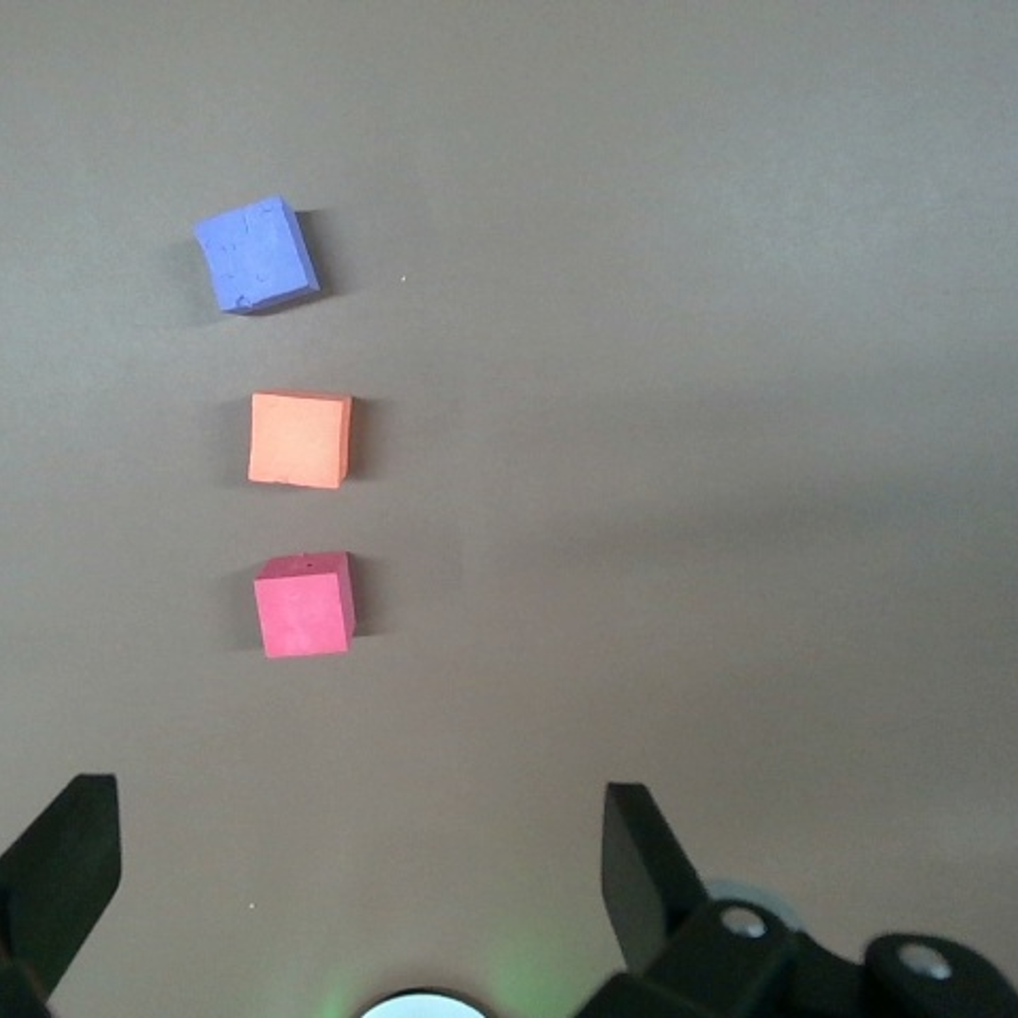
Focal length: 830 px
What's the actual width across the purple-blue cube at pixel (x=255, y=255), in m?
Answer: Looks like 0.065 m.
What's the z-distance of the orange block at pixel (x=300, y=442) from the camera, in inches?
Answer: Around 22.0 in.
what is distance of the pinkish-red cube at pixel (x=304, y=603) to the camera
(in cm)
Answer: 58.2 cm, roughly.
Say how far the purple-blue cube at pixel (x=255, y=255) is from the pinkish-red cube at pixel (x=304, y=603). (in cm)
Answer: My estimate is 23.7 cm.
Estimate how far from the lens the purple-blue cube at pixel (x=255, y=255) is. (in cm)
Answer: 53.3 cm from the camera.
